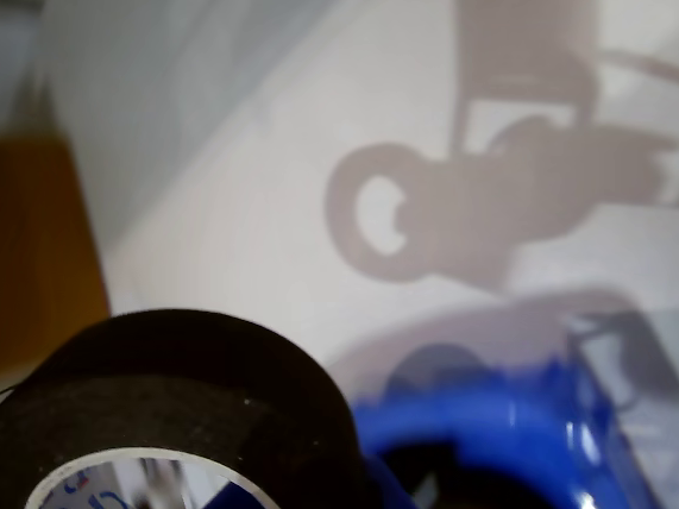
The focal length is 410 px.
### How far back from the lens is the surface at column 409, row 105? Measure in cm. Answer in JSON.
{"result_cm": 18.3}

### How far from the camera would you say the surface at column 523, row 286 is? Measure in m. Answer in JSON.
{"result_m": 0.175}

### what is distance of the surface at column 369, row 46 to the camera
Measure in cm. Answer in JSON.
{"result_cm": 18.5}

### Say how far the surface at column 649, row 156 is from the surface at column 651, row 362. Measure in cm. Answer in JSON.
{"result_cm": 7.4}

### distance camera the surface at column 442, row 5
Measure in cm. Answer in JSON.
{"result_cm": 16.1}

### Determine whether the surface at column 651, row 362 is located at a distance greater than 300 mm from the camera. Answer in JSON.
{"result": false}

